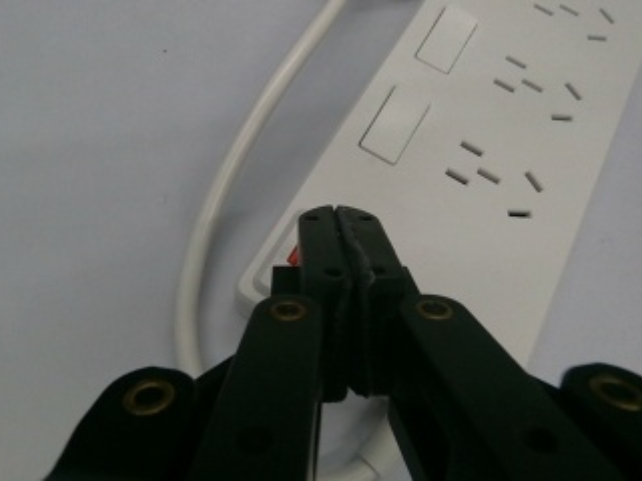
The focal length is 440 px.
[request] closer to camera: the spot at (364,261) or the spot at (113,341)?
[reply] the spot at (364,261)
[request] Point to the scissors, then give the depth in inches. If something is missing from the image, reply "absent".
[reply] absent
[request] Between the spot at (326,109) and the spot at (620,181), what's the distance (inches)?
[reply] 5.0 in
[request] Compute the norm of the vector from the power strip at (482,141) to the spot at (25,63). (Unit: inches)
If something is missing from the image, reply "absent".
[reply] 7.0 in
